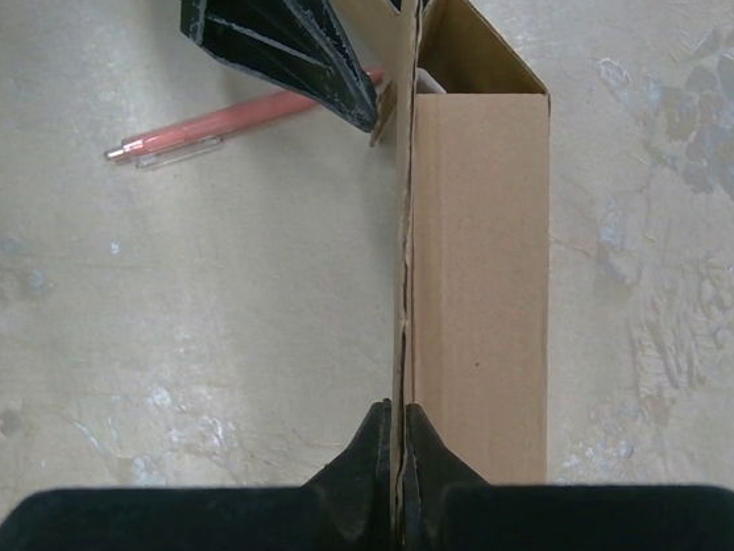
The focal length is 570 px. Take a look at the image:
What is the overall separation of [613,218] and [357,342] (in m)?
0.153

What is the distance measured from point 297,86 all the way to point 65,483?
0.784 feet

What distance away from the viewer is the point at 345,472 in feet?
0.304

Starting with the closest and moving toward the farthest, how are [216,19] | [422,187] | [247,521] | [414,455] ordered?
[247,521] < [414,455] < [422,187] < [216,19]

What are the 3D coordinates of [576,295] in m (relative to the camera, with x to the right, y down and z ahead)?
(0.113, 0.011, 0.302)

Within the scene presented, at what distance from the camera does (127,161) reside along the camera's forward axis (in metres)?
0.306

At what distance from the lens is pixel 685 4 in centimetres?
29.9

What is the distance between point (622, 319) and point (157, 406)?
0.833 ft

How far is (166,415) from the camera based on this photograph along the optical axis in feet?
1.008

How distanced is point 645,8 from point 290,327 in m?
0.255

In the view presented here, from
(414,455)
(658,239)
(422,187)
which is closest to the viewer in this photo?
(414,455)

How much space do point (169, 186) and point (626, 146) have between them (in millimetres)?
243

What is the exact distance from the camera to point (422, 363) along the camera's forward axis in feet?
0.689

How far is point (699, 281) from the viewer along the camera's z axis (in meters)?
0.300

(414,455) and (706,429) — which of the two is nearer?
(414,455)

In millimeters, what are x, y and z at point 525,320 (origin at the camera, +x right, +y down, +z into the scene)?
(59, 17, 210)

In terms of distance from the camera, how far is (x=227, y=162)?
0.305 metres

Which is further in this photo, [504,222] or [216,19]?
[216,19]

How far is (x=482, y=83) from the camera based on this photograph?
0.223 metres

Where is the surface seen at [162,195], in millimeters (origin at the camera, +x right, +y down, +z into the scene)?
(-106, -41, 306)

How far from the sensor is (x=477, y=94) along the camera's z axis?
0.748 ft

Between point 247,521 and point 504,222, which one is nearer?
point 247,521

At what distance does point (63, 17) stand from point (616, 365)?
342 millimetres
